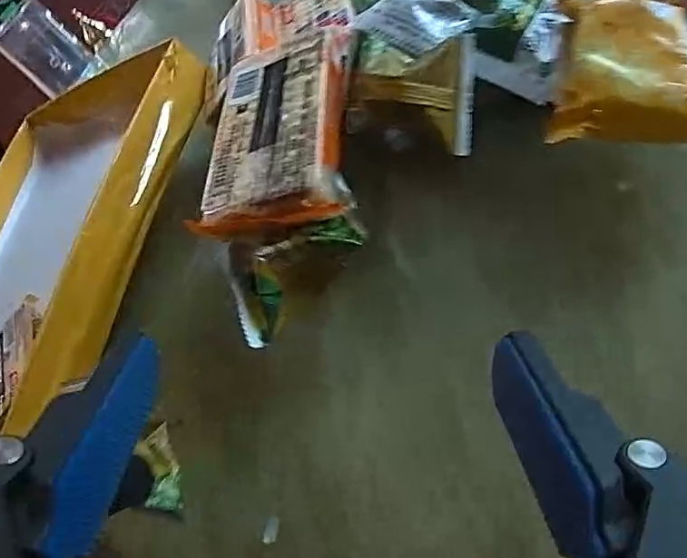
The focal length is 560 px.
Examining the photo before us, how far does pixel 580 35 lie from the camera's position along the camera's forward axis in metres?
0.19

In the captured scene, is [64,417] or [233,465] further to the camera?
[233,465]

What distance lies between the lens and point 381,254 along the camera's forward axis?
0.870ft

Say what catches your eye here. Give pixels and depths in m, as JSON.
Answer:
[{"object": "crinkled yellow bag", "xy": [631, 68], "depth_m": 0.173}]

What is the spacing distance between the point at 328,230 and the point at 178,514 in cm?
15.9

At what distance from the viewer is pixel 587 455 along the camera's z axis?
0.08 meters

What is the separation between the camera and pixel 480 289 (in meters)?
0.23

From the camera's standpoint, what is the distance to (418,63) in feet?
0.73

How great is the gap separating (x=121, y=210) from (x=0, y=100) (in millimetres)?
1198

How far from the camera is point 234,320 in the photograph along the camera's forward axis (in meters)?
0.29

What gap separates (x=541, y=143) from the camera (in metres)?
0.24

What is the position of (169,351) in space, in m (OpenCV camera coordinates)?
(-0.098, 0.043, 0.307)

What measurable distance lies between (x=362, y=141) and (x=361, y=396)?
0.476 ft

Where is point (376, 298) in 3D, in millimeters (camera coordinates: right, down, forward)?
(15, 9, 256)

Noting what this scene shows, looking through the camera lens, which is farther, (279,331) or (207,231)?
(279,331)

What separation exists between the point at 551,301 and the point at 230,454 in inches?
6.24

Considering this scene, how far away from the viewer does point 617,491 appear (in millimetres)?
72

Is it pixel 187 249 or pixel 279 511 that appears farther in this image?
pixel 187 249
